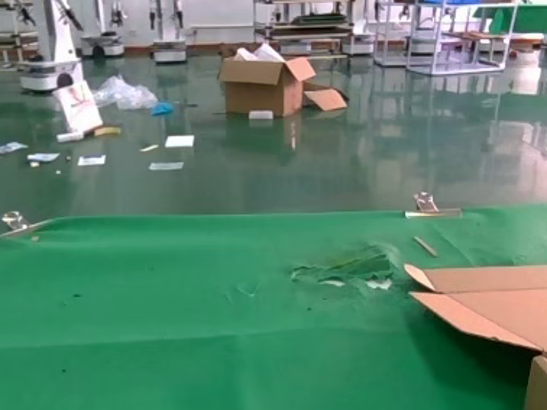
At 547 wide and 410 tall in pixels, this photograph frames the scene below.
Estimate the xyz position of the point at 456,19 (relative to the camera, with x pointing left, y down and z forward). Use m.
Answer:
(-1.604, -1.616, 5.219)

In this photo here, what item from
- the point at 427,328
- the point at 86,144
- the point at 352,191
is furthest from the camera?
the point at 86,144

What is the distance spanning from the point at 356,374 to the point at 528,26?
542.5cm

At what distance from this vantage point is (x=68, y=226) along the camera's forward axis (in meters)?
0.752

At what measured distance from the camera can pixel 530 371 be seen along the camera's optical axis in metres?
0.417

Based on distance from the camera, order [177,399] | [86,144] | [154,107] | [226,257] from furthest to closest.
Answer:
1. [154,107]
2. [86,144]
3. [226,257]
4. [177,399]

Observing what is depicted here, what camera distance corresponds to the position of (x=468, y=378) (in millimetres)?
455

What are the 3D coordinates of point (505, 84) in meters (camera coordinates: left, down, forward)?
(-1.934, -0.991, 4.927)

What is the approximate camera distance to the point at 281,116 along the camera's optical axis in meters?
4.055

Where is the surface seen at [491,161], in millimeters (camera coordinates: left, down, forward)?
(-1220, -237, 3277)

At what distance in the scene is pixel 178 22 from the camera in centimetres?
563.5

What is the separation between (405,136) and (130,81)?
247.9 cm

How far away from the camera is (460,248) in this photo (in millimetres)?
703

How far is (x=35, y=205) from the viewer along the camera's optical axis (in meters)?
2.778

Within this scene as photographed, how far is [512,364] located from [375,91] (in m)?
4.416

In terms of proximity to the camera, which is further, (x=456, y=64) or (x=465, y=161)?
(x=456, y=64)

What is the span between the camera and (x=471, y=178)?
10.002ft

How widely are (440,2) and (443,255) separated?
4.914 metres

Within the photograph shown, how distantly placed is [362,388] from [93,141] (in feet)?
11.412

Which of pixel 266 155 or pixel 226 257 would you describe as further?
pixel 266 155

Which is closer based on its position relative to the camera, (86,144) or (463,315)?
(463,315)

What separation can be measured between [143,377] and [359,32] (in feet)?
17.430

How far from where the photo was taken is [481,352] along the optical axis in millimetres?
487
